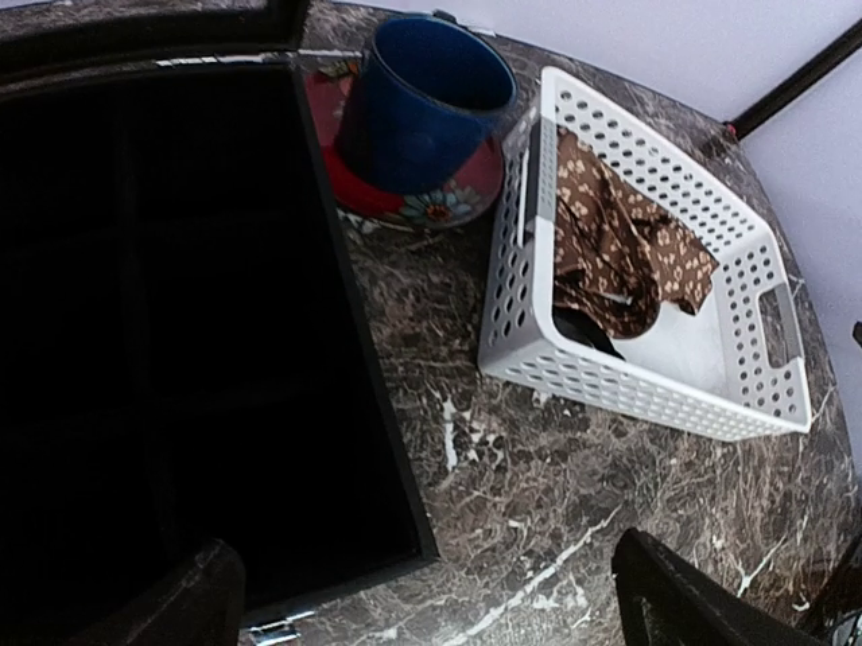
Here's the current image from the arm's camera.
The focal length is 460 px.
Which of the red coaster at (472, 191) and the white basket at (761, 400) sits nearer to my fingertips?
The red coaster

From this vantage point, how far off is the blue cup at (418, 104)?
About 20.7 centimetres

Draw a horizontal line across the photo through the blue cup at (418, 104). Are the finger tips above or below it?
Below

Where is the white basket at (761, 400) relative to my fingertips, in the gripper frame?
Right by 29.3 centimetres / down by 10.3 centimetres / forward by 20.7 centimetres

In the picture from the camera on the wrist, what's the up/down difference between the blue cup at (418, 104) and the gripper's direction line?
Up by 10.1 centimetres

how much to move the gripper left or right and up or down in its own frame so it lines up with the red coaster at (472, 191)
Right by 3.2 centimetres / up by 4.6 centimetres

